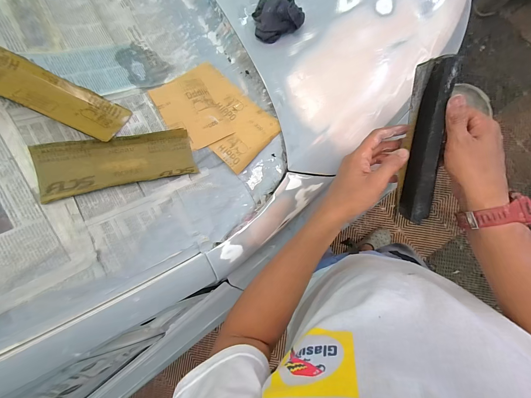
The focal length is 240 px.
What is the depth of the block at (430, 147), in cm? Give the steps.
Edges: (443, 55), (410, 221)
Actual size ≈ 25.4 cm
Apparent size = √((443 - 410)² + (221 - 55)²) = 169 px
Depth = focal length × actual size / apparent size = 240 × 25.4 / 169 = 36.1 cm
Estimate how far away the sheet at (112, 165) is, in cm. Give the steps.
Edges: (36, 175), (190, 143)
Actual size ≈ 26.6 cm
Apparent size = √((190 - 36)² + (175 - 143)²) = 157 px
Depth = focal length × actual size / apparent size = 240 × 26.6 / 157 = 40.7 cm
